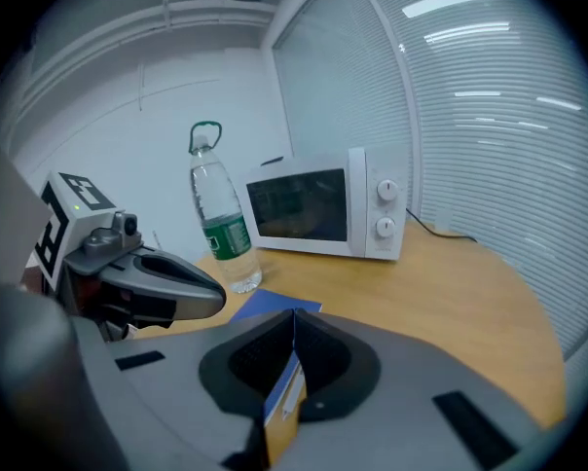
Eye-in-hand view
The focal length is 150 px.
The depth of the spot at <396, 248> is 28.6 cm.
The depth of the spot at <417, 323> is 17.0 cm.
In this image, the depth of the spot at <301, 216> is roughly 36.6 cm.
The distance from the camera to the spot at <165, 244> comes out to 95.5 cm.
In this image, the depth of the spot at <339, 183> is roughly 28.9 cm.
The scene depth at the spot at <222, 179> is 23.7 cm.
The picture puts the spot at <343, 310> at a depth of 23.1 cm.
